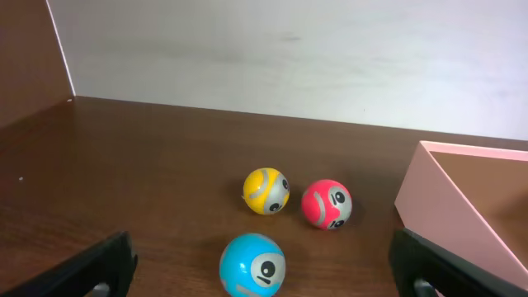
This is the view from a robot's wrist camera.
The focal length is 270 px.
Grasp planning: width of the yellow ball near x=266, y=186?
5.6 cm.
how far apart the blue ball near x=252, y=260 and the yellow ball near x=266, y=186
11.1 cm.
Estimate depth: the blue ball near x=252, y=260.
22.1 cm.
